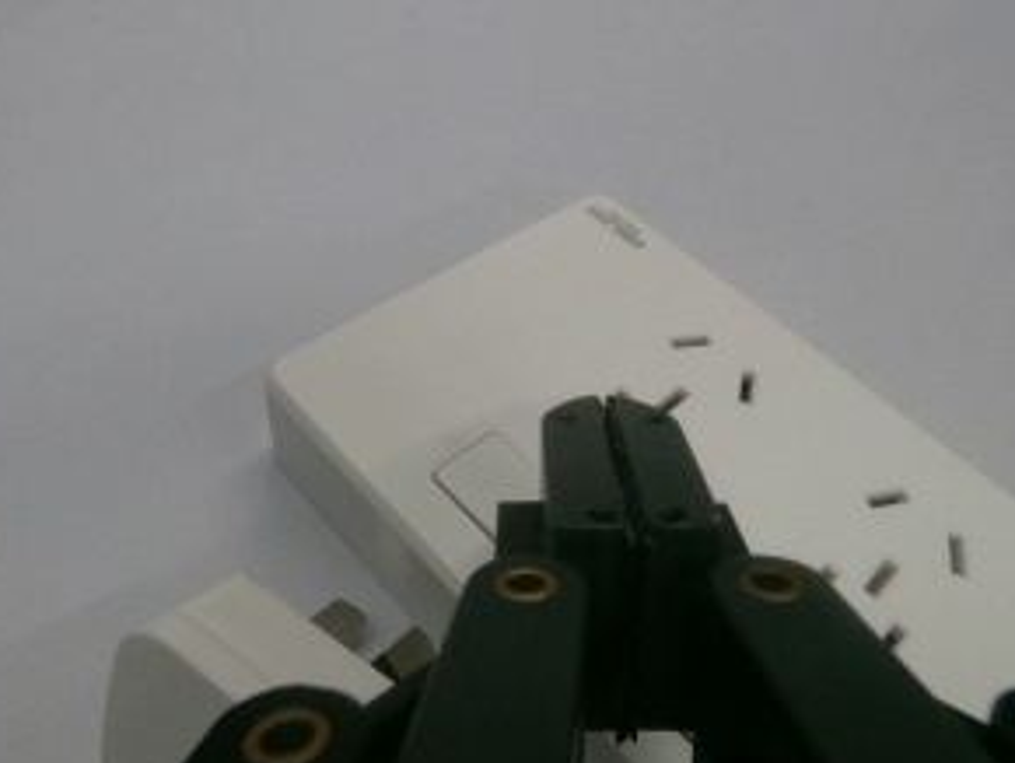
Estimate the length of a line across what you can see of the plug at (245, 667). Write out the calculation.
True span ≈ 3.9 cm
Endpoints: (102, 748), (355, 606)
Apparent span = √((355 - 102)² + (748 - 606)²) = 290 px
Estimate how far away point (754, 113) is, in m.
0.244
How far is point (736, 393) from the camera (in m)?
0.137
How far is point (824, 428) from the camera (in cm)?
13.6
